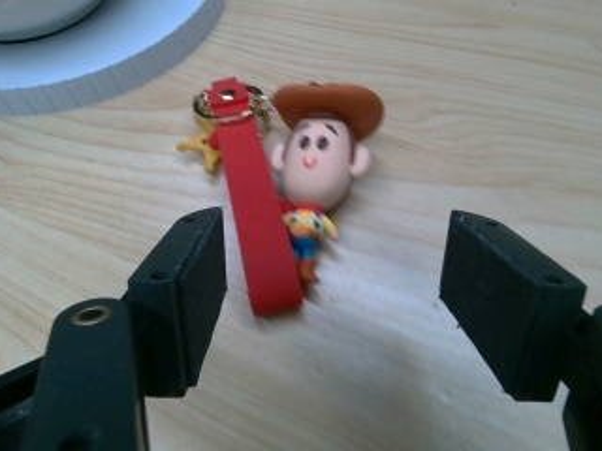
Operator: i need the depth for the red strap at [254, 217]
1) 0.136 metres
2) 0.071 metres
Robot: 1
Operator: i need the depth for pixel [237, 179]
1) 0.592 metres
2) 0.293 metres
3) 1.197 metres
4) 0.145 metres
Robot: 4
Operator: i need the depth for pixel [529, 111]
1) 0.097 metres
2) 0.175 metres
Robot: 2
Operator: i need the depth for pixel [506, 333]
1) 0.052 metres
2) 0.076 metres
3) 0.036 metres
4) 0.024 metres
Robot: 2
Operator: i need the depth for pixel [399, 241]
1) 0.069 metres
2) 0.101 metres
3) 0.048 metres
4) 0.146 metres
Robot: 4
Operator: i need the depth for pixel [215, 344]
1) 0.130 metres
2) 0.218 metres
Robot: 1
